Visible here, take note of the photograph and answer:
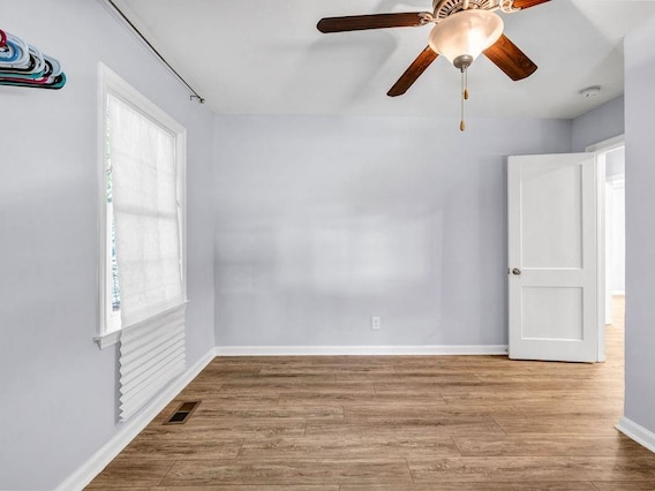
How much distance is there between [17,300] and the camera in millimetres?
1396

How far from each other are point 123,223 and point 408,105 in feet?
8.72

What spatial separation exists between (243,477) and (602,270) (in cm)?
358

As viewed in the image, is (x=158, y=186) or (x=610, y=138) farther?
(x=610, y=138)

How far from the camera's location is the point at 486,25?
4.64 ft

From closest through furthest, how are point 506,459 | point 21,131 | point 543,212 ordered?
point 21,131 → point 506,459 → point 543,212

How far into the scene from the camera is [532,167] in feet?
10.8

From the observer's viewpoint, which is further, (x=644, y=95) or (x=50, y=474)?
(x=644, y=95)

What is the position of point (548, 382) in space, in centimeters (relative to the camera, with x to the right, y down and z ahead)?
(191, 118, 278)

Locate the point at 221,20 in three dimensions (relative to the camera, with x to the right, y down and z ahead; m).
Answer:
(-0.64, -1.38, 2.06)

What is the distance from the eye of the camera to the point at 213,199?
358cm

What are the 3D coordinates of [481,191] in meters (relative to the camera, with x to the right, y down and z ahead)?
(1.68, -0.58, 3.54)

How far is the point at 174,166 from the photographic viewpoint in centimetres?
280

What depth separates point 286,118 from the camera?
359cm

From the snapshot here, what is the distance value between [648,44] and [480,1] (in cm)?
135

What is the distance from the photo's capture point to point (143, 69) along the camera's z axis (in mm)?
2308

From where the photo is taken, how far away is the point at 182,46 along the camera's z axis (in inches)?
92.3

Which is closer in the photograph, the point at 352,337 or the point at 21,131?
the point at 21,131

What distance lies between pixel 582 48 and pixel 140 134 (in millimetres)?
3089

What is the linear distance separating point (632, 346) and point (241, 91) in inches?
138

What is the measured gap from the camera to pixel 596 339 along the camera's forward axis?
314 cm

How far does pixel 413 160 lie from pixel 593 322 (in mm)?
2388

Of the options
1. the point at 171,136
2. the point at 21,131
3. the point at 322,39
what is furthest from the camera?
the point at 171,136
